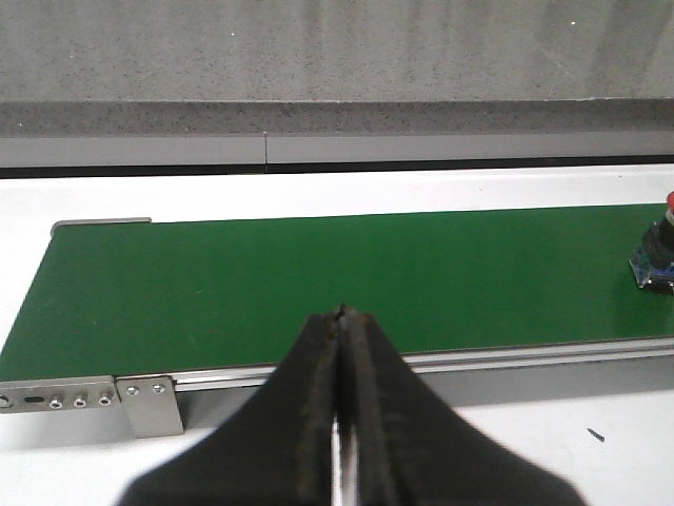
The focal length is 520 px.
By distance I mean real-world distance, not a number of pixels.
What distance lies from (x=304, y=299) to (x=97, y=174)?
1.149 feet

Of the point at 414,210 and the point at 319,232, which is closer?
the point at 319,232

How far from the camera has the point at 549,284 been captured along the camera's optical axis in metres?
0.402

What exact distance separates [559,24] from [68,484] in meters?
0.817

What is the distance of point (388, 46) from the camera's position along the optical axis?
2.229 feet

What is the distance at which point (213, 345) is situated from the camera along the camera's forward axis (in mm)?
345

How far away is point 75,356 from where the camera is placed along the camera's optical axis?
333mm

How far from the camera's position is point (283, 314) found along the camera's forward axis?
36.7 centimetres

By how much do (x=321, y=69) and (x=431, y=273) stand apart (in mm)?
321

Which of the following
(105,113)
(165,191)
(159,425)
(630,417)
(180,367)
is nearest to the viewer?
(180,367)

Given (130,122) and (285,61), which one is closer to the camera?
(130,122)

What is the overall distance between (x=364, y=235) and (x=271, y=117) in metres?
0.204

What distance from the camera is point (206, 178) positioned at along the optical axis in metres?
0.601

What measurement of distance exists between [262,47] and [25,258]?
363 mm

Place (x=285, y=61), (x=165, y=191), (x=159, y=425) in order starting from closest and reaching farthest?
1. (x=159, y=425)
2. (x=165, y=191)
3. (x=285, y=61)

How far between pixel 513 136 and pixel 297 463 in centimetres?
62.1

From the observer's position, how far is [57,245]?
16.13 inches

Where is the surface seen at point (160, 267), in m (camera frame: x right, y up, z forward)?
(-0.136, -0.029, 0.397)

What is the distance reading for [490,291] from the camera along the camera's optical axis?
0.393 metres

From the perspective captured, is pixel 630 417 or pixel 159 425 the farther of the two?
pixel 630 417

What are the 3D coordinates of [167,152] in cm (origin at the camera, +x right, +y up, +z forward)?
(-19.3, 8.8, 58.9)

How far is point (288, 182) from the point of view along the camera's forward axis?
1.980 feet

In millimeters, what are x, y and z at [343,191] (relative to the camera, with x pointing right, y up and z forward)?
(7, 44, 597)
